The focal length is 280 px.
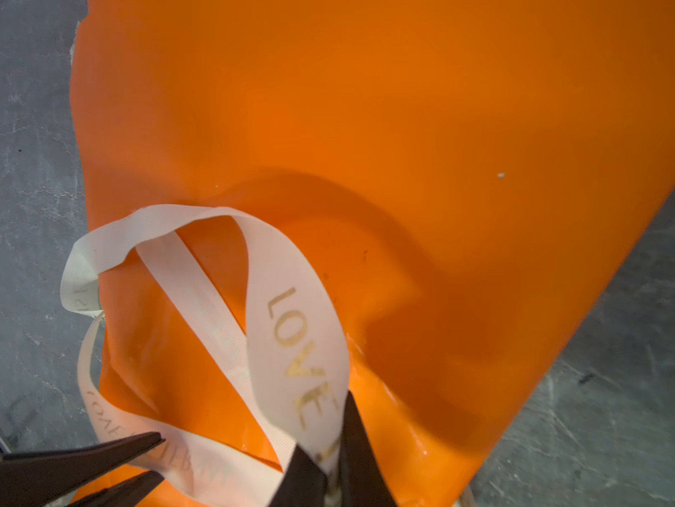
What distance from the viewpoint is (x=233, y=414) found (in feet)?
0.49

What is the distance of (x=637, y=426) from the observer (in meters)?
0.11

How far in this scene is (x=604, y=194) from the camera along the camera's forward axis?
0.08 m

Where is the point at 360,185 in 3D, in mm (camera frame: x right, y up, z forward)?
(8, 24, 104)

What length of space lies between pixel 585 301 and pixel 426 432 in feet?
0.21

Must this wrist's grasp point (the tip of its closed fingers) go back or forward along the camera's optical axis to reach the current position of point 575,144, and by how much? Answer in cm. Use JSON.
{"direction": "back", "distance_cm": 1.8}

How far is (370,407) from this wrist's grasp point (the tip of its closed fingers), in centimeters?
2.3

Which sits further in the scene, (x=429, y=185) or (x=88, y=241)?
(x=88, y=241)

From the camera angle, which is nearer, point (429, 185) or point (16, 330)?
point (429, 185)

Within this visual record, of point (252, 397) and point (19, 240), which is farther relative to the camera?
point (19, 240)

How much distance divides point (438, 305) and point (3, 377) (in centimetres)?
52.9

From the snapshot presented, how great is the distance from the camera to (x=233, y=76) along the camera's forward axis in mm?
116

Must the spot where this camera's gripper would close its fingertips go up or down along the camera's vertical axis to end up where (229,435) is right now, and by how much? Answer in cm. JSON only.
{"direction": "down", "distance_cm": 4.2}

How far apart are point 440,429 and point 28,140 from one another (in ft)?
1.43

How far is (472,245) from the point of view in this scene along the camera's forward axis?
0.297 ft

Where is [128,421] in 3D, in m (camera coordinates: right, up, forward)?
(-0.128, -0.095, 0.174)

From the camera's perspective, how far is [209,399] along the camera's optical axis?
0.505ft

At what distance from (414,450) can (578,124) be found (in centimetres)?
11.1

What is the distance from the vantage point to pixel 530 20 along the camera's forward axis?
0.266 ft

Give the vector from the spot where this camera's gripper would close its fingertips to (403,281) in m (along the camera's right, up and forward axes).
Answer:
(0.026, 0.038, 0.005)

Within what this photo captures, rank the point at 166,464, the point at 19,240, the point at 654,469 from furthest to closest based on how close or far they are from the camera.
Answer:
the point at 19,240, the point at 166,464, the point at 654,469

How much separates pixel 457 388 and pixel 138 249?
0.17 metres

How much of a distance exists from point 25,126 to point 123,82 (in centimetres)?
25.8

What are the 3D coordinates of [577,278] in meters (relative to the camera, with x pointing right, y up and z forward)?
(0.068, -0.006, 0.083)

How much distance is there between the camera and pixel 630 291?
0.350 feet

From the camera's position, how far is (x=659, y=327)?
0.342ft

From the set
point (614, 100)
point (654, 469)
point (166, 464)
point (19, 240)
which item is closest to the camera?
point (614, 100)
